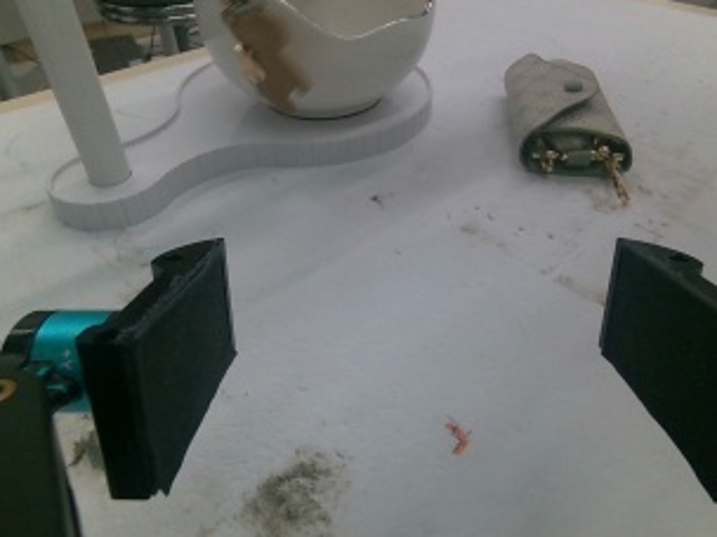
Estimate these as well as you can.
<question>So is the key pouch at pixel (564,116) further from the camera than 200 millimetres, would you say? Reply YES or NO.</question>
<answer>YES</answer>
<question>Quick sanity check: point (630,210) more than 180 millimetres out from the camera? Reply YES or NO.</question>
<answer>YES</answer>
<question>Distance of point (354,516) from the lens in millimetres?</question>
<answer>144 millimetres</answer>
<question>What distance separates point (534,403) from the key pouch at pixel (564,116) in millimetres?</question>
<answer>177 millimetres</answer>
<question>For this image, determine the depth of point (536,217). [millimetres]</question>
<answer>253 millimetres</answer>
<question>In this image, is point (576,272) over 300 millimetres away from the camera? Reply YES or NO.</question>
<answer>NO</answer>
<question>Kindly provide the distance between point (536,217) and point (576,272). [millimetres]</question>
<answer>41 millimetres</answer>
